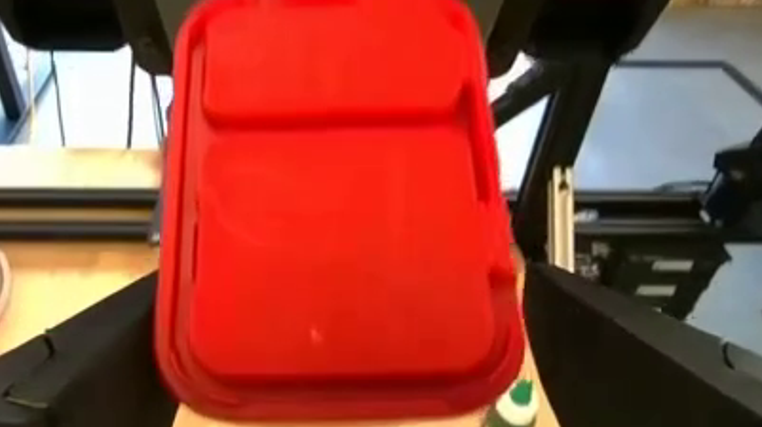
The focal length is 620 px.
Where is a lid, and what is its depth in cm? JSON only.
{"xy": [341, 315], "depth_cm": 7.7}
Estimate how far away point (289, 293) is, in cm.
7.8
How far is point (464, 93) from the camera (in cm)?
9.1
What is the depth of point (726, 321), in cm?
163.8
